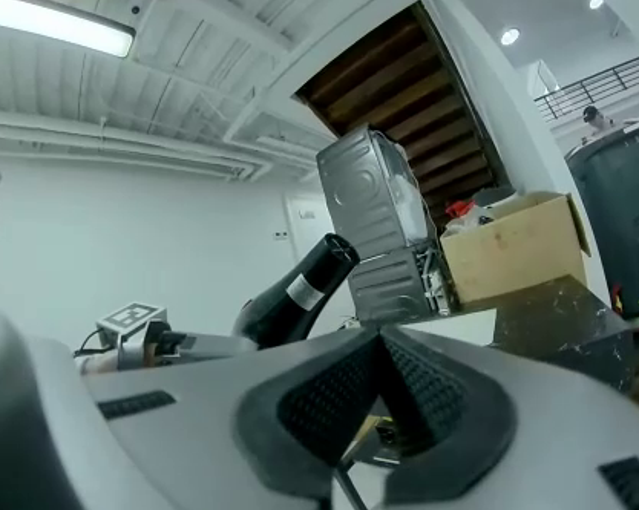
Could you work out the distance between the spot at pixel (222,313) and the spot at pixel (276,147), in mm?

1923mm

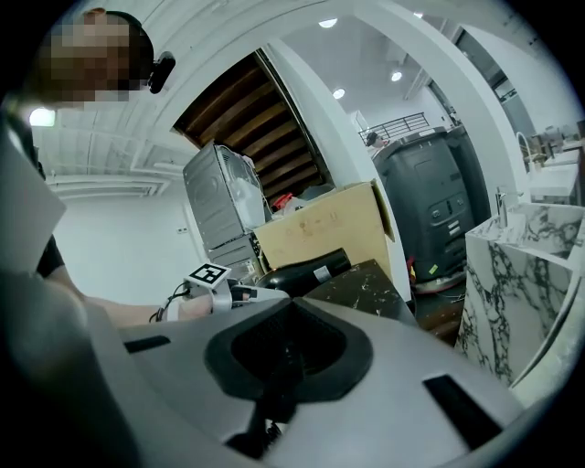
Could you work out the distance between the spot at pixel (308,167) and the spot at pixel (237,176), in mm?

1545mm

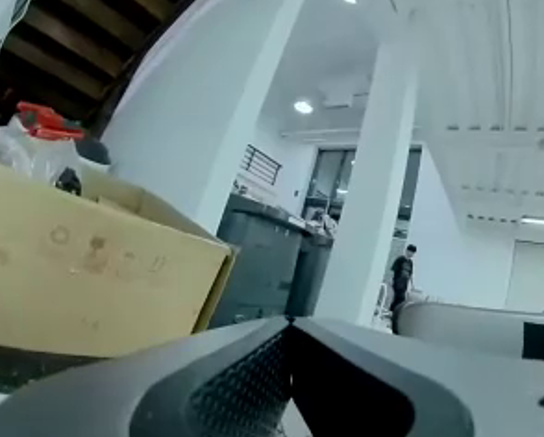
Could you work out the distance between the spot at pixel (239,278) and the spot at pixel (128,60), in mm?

1707mm

